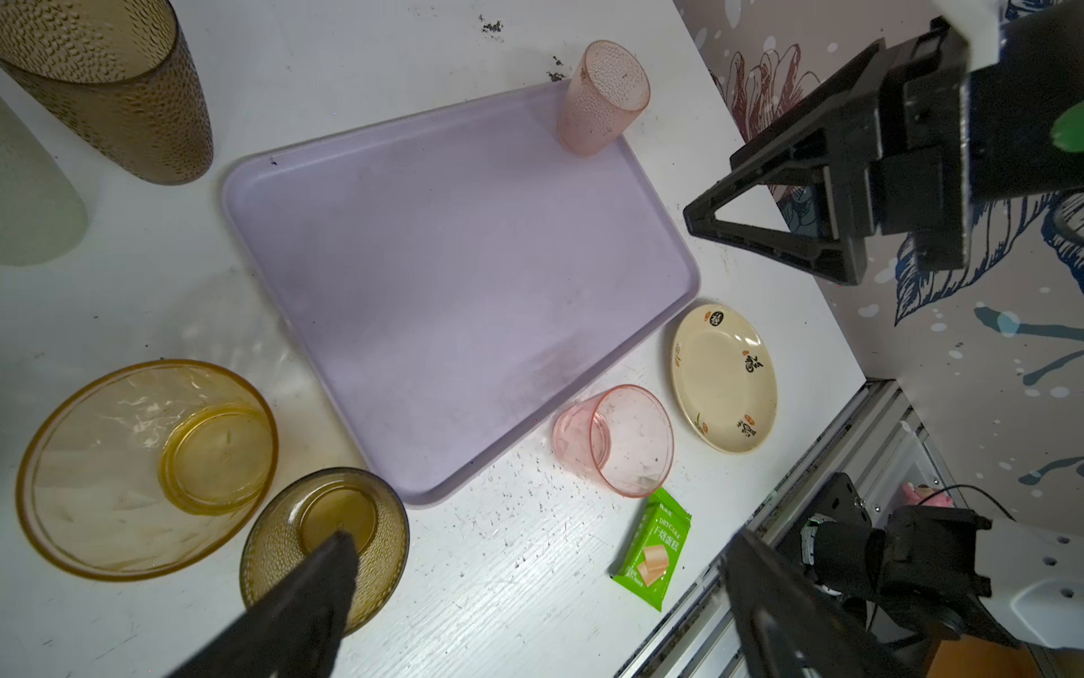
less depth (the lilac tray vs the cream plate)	lilac tray
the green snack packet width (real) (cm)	4.5
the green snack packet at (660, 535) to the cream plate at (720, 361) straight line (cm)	19.2
